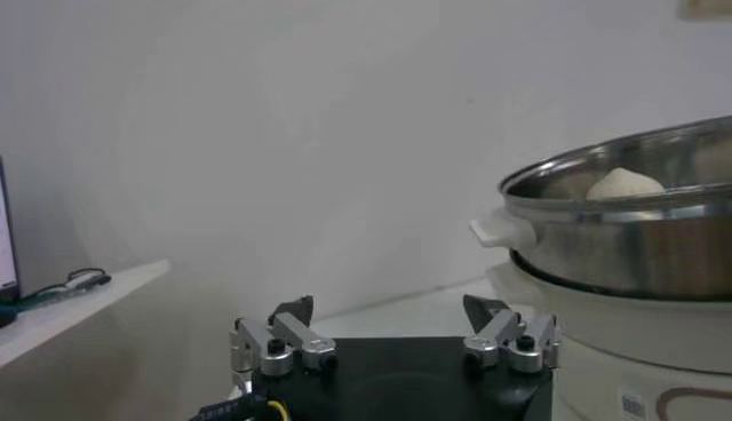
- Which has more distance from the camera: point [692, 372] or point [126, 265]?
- Point [126, 265]
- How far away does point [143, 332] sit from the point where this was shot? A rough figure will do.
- Roughly 0.76 m
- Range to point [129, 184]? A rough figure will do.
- Roughly 0.70 m
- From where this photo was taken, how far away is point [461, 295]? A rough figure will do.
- Roughly 0.67 m
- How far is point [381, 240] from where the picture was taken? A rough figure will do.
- Roughly 0.71 m
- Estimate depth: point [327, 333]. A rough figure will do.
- Roughly 0.67 m
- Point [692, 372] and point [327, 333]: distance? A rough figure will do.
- Roughly 0.52 m
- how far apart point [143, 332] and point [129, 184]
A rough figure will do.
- Roughly 0.30 m
